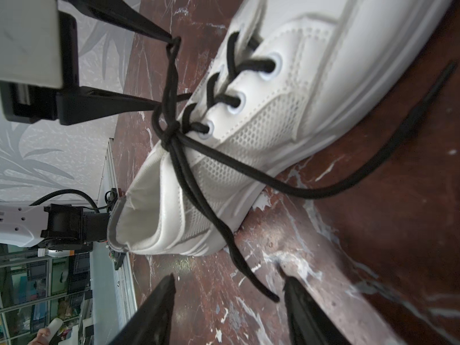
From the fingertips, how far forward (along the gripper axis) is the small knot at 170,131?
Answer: About 33 mm.
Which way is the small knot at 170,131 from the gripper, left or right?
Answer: Left.
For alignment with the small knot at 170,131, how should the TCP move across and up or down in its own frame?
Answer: Left by 27 mm and up by 62 mm.
